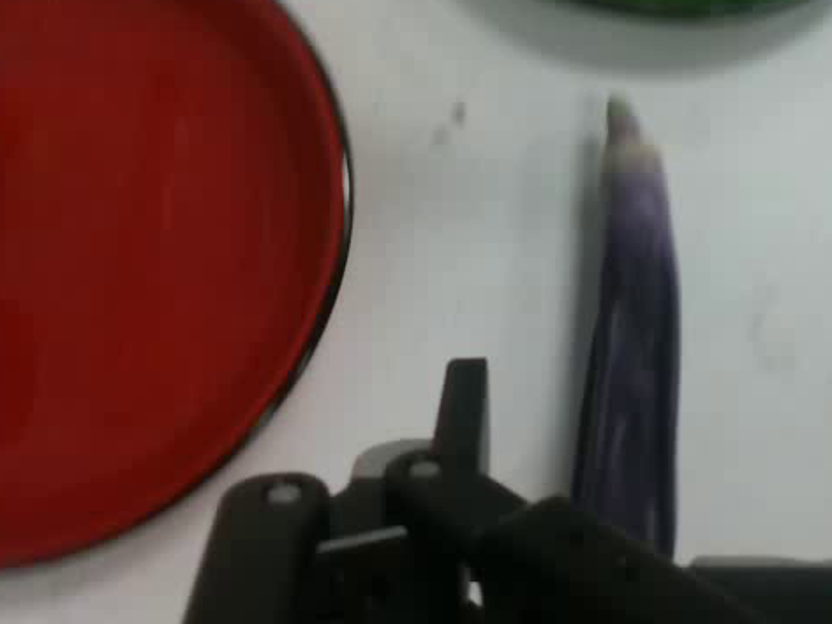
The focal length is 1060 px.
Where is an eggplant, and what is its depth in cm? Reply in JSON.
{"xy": [630, 411], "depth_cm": 36.4}
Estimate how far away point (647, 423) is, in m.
0.365
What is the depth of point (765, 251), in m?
0.401
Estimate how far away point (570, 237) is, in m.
0.401
